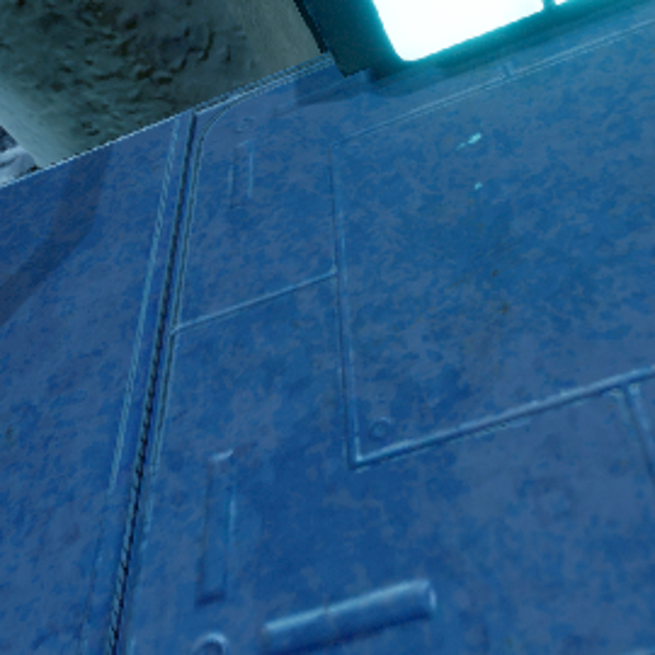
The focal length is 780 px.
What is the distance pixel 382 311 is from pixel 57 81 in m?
1.40

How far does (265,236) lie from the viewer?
47.8 inches

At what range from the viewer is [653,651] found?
651 millimetres

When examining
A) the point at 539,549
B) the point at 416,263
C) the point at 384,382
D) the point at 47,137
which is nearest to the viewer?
the point at 539,549

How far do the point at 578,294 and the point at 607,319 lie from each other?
0.17 feet

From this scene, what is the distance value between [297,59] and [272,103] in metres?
1.20

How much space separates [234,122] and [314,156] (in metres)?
0.26

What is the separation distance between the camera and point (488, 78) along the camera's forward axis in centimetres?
121

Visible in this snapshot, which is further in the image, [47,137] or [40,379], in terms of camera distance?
[47,137]

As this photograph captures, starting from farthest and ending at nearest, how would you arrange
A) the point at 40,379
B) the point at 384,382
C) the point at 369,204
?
the point at 40,379, the point at 369,204, the point at 384,382

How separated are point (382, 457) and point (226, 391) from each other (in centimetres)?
26

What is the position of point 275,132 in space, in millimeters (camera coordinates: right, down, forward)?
(-88, -354, 1385)

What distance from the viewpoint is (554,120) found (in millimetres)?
1084

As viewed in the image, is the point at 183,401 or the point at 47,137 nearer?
the point at 183,401

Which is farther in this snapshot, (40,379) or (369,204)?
(40,379)

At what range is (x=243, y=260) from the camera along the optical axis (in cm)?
120

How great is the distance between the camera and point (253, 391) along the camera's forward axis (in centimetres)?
103

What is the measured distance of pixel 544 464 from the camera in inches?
31.1

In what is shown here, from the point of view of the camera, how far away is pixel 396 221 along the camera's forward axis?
110cm

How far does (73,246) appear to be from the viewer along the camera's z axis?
1.44m

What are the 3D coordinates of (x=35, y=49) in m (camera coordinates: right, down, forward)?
(-0.71, -0.69, 1.95)

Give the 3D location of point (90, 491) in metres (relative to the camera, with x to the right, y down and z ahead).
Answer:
(-0.29, 0.20, 1.06)

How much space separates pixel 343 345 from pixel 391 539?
0.27 m
